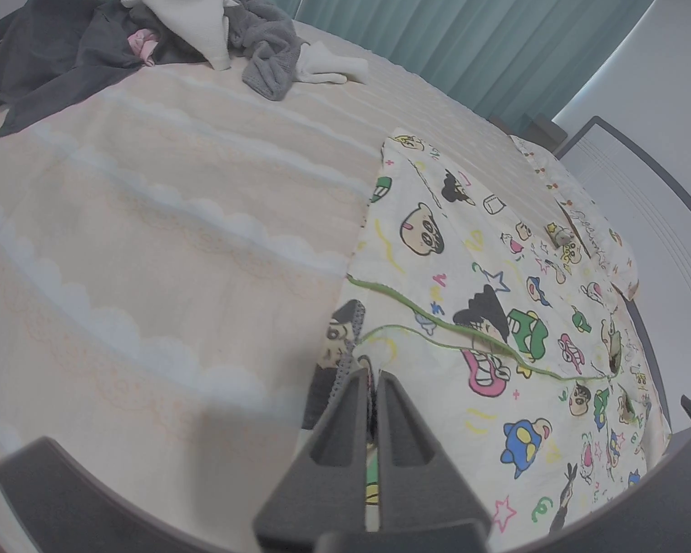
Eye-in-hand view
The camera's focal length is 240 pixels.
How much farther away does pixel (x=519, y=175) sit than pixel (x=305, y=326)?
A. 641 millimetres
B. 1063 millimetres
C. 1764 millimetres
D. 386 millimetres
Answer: D. 386 millimetres
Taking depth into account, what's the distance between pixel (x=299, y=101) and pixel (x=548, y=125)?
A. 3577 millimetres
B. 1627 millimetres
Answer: B. 1627 millimetres
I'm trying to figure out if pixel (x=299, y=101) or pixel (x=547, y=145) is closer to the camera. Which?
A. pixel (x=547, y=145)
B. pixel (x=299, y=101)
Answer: B. pixel (x=299, y=101)
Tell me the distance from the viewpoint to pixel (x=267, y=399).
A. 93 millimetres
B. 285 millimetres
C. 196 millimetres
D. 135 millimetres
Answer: A. 93 millimetres
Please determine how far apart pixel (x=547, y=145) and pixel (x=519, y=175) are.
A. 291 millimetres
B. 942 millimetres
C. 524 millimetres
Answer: B. 942 millimetres
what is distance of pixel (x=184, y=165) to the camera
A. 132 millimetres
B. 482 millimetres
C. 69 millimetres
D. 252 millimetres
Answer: A. 132 millimetres
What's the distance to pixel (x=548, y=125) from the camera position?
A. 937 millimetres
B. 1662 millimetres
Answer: A. 937 millimetres
